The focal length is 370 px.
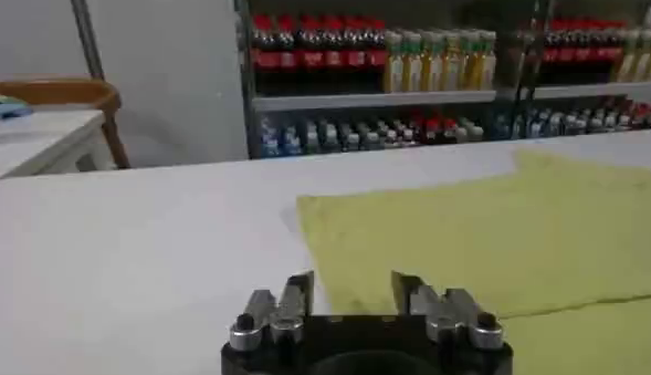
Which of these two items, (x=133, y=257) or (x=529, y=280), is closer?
(x=529, y=280)

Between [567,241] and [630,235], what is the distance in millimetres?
69

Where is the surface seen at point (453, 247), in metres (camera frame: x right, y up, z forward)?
(0.118, -0.055, 0.333)

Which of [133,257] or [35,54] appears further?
[35,54]

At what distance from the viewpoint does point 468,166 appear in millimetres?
508

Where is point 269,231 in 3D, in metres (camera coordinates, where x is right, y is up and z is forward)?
(-0.056, -0.044, 0.362)

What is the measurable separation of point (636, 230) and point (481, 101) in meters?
1.109

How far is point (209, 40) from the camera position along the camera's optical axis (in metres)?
1.598

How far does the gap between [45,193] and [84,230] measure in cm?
13.0

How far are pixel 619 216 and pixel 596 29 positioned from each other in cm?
140.1

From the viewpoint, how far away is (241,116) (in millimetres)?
1753

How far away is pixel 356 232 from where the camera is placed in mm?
355

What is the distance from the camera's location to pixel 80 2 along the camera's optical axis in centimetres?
148.2

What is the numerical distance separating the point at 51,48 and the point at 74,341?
1761 millimetres

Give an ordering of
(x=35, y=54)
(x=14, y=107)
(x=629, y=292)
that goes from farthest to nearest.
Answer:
(x=35, y=54), (x=14, y=107), (x=629, y=292)

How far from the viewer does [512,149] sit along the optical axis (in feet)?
1.857

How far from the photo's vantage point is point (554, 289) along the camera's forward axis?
0.914 ft

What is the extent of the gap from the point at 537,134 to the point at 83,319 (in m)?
1.621

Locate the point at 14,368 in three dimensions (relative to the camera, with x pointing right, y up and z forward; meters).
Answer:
(-0.189, -0.110, 0.223)

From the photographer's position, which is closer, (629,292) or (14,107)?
(629,292)

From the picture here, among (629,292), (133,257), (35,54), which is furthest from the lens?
(35,54)

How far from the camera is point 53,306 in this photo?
0.271 m

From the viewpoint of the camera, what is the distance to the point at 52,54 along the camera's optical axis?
5.082 ft
